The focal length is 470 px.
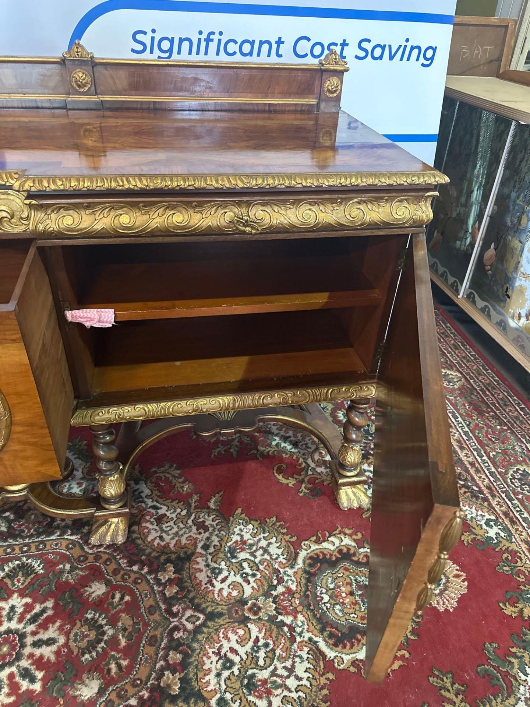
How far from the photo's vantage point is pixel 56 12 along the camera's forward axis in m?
1.36

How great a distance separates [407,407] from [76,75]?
3.24ft

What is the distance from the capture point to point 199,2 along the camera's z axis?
141 centimetres

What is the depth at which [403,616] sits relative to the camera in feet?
1.98

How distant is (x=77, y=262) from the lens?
37.2 inches

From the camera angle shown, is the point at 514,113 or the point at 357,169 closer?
the point at 357,169

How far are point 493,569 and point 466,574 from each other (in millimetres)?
72

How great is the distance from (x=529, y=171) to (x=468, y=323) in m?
0.69

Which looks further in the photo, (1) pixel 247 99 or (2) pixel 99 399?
(1) pixel 247 99

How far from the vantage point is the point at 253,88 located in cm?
114

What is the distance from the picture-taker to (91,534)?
3.79 feet

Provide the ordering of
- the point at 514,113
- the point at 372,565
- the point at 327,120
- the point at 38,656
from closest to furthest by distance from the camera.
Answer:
the point at 372,565
the point at 38,656
the point at 327,120
the point at 514,113

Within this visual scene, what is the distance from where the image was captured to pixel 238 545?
1.15 metres

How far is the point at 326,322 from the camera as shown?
1200 millimetres

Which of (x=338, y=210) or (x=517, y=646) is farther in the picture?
(x=517, y=646)

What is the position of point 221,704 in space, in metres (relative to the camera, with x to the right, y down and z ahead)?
(-0.08, 0.65, 0.87)

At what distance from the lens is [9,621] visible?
3.22 feet

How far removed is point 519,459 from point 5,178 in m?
1.47

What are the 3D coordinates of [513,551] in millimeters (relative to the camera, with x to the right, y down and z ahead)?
(606, 483, 1159)

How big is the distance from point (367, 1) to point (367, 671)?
1.79 m

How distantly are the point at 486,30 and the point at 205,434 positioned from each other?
213 centimetres

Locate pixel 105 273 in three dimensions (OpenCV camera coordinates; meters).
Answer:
(-0.33, -0.17, 0.98)

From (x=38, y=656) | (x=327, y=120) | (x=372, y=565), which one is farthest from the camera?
(x=327, y=120)
